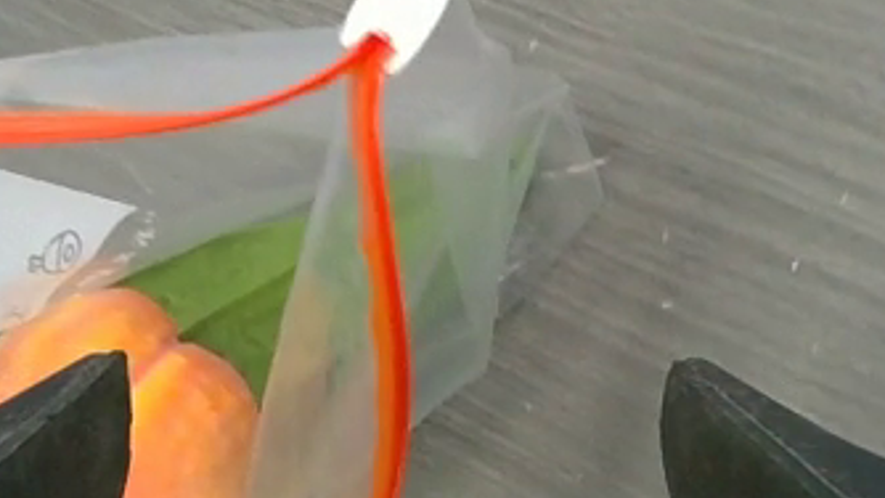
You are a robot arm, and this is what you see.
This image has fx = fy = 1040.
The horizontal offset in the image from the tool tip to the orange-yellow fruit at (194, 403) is 0.05 meters to the left.
